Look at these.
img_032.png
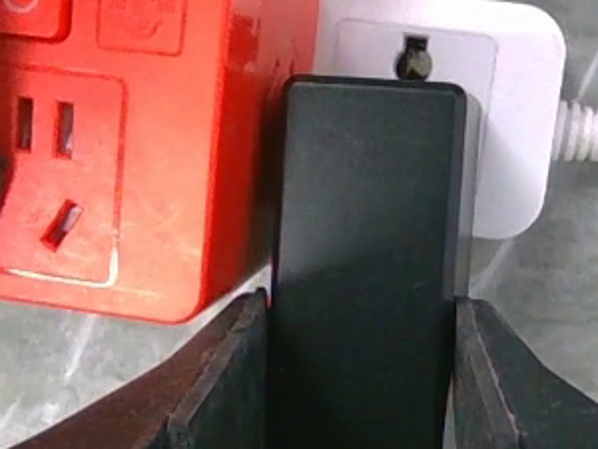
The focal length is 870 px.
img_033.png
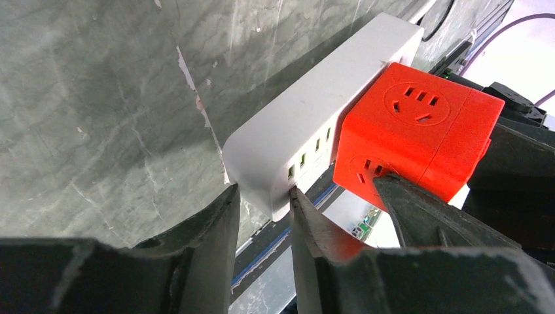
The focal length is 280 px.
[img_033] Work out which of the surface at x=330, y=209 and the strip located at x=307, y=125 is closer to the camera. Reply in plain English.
Looks like the strip located at x=307, y=125.
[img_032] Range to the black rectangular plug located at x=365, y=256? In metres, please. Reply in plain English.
The depth is 0.136 metres.
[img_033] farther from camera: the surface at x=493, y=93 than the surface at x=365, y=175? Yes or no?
Yes.
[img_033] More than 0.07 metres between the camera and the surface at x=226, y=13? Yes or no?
Yes.
